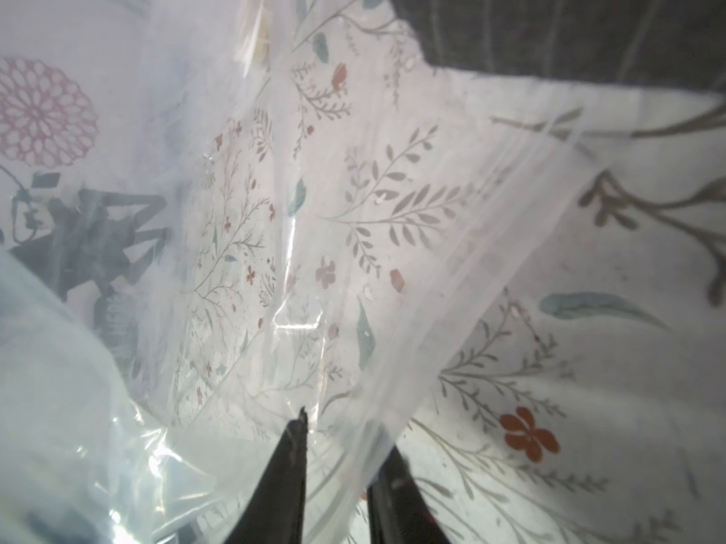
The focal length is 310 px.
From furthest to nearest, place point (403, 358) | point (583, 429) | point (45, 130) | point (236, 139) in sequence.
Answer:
1. point (45, 130)
2. point (236, 139)
3. point (403, 358)
4. point (583, 429)

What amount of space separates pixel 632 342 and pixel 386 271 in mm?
78

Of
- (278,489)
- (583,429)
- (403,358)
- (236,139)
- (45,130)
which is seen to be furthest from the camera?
(45,130)

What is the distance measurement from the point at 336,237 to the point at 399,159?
0.160ft

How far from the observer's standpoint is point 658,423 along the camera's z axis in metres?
0.077

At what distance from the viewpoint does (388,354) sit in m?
0.133

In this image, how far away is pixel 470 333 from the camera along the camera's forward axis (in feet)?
0.352

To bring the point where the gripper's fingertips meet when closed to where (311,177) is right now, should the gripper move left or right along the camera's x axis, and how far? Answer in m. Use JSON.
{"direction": "left", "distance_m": 0.022}

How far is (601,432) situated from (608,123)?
73 mm

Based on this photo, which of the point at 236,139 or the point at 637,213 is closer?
the point at 637,213

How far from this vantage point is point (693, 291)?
0.240 feet

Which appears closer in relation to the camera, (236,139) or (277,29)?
(277,29)

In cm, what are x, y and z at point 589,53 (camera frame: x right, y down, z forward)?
(5.9, -5.3, 8.4)

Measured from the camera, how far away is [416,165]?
0.400 ft

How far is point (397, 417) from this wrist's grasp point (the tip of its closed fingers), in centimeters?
4.1

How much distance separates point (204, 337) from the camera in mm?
301

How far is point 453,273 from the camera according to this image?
111 mm

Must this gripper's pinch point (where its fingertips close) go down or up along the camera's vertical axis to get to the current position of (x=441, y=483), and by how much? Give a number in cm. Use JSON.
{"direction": "down", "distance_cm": 2.3}

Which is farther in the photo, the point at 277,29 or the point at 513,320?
the point at 277,29

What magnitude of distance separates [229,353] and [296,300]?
0.384 feet

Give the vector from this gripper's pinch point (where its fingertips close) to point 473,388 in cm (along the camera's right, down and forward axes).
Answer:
(4.5, -1.3, 1.1)

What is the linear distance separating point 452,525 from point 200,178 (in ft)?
1.126

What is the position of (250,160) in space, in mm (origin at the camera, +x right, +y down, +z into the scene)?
(-88, -81, 228)

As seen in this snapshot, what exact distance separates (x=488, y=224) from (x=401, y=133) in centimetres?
5.2

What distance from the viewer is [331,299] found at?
0.160 m

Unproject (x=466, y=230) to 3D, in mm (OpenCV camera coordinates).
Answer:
(35, -14, 108)

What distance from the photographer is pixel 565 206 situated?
8.9 centimetres
